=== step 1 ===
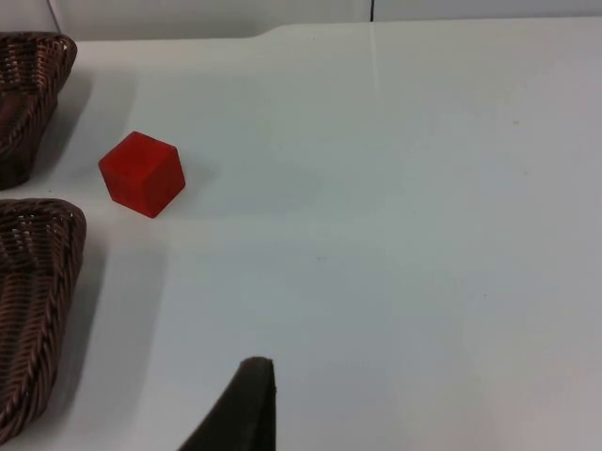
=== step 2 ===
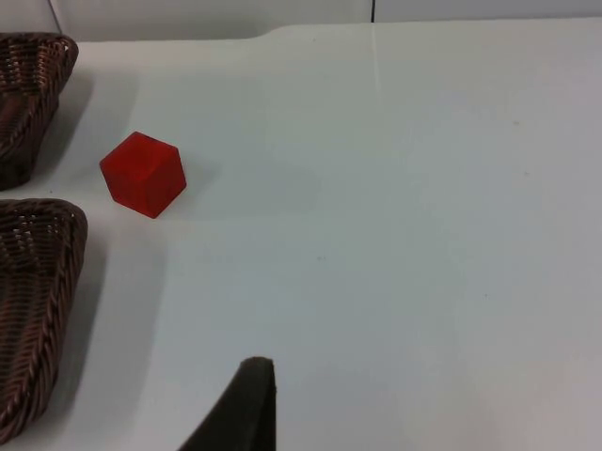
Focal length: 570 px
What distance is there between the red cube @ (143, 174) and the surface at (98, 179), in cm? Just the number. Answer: 8.8
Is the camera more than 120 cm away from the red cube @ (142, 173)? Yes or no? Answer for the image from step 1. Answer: No
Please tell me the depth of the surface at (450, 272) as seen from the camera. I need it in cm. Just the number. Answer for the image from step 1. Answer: 47.4
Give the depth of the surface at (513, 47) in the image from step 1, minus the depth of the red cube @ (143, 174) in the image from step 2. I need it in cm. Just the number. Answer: 18.7
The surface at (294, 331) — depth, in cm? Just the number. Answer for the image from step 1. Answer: 44.2
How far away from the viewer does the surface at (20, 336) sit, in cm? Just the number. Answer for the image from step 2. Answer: 43.6
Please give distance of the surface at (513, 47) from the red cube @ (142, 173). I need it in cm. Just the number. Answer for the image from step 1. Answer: 46.2
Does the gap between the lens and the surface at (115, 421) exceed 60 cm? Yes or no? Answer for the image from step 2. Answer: No
